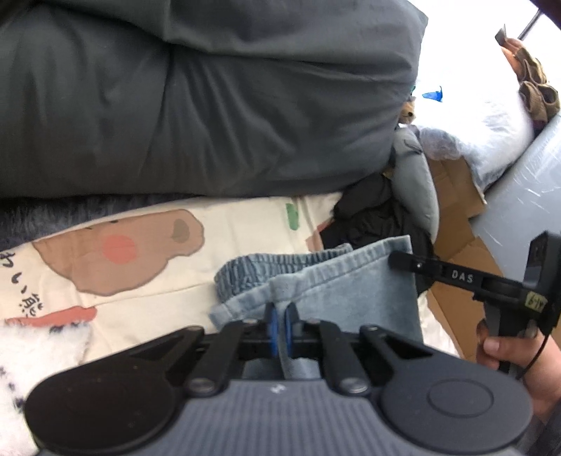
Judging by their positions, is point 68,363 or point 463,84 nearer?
point 68,363

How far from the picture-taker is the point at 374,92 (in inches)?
14.45

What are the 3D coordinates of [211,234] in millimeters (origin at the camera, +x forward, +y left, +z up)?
(342, 82, 16)

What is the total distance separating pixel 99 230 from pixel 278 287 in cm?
22.9

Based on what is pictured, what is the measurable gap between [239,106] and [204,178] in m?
0.111

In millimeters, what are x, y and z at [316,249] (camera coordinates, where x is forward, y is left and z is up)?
(429, -73, -4)

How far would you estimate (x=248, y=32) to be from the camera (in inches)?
9.06

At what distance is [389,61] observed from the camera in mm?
323

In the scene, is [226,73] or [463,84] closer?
[226,73]

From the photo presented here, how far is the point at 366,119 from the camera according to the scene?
1.330 feet

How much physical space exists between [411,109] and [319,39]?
38.1cm

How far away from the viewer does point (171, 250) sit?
0.959ft

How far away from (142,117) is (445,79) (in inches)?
28.48

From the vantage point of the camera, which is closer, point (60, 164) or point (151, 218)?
point (60, 164)

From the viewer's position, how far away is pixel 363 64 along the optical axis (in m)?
0.314

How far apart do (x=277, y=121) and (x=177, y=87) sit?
0.497 ft

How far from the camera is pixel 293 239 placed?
0.421 m

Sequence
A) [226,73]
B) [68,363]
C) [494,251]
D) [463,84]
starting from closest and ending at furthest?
[68,363], [226,73], [463,84], [494,251]

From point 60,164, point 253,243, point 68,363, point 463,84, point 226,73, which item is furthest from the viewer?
point 463,84

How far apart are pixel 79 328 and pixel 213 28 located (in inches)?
13.36

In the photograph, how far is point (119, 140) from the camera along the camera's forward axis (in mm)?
232

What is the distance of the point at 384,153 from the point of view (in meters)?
0.475

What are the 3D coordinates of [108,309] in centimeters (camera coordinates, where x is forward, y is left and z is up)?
(20.9, 15.9, -6.1)
